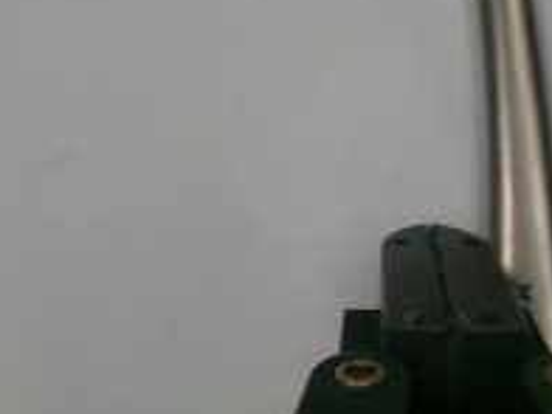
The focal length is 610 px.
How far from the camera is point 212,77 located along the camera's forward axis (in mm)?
136

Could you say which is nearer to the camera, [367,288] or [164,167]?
[367,288]

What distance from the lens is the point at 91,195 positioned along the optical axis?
0.133 m

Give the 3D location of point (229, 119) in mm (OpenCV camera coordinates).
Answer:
(-9, -18, 131)

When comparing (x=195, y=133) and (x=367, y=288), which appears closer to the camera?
(x=367, y=288)

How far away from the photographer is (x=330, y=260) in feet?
0.381

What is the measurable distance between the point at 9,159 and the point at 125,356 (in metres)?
0.052

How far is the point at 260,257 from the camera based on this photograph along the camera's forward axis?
12.0cm

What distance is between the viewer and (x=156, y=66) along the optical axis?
0.458 ft

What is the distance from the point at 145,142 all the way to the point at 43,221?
0.085 feet

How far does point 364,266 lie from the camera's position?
113mm

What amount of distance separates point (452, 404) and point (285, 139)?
70 mm

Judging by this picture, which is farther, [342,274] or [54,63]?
[54,63]

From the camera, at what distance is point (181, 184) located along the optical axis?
5.07 inches

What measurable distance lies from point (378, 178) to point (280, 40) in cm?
3.9

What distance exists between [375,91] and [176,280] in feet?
0.181

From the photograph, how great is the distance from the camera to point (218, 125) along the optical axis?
131 millimetres

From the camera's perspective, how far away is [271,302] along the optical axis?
11.6cm

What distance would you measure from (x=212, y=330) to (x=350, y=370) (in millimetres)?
54

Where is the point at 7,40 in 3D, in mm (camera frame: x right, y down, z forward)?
(-60, -38, 151)

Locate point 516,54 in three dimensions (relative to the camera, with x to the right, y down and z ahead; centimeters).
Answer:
(4.8, -3.1, 11.8)
